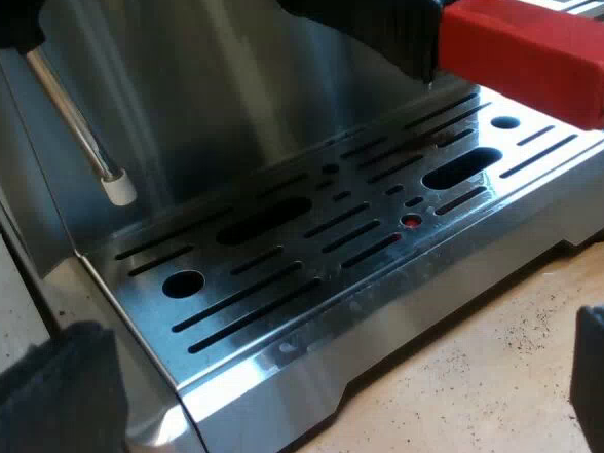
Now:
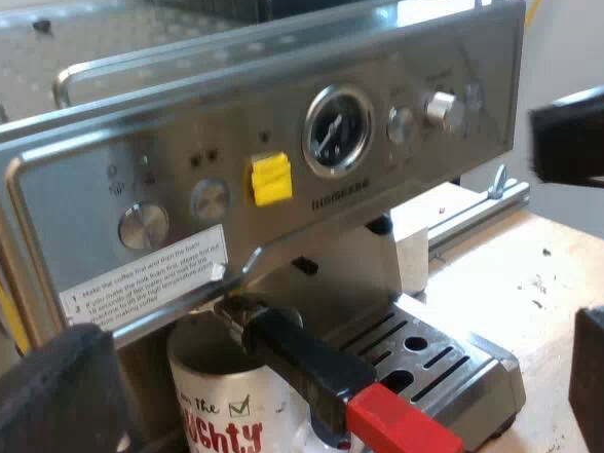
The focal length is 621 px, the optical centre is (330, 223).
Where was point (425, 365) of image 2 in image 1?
[518, 142]
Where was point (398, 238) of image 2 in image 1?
hidden
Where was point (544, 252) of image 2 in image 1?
out of view
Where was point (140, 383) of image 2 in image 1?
[145, 122]
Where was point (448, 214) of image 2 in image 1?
hidden
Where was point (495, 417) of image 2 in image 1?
out of view
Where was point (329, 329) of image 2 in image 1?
[392, 107]
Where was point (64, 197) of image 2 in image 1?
out of view
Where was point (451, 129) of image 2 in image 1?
out of view
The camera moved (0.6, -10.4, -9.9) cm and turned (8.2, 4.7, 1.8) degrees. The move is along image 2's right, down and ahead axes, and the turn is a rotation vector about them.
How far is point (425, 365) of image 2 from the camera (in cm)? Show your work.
Match in image 1: (518, 142)
Lens distortion: small
With the camera's turn undone = (518, 142) rotated by (-8.2, -4.7, -1.8) degrees = (461, 227)
Disparity in y = 227 - 365 = -138 px
Pixels from centre = 227 - 223 = 4 px
Depth = (focal length * move down - pixels from centre * move ahead) / disparity = (621 * (-10.4) - 4 * (-9.9)) / (-138) = (-6458.4 - (-39.6)) / (-138) = -6418.8 / (-138) = 46.5 cm
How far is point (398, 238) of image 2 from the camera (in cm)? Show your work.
Match in image 1: hidden, so can't triangulate
Depth ~ 59.6 cm
